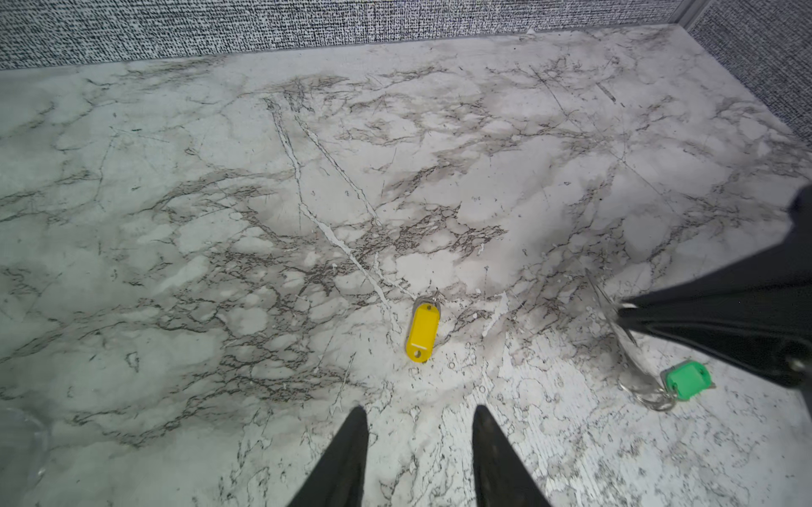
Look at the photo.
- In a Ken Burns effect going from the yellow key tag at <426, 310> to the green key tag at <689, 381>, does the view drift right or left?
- right
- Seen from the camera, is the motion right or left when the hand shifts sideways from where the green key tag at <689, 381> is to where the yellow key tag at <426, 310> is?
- left
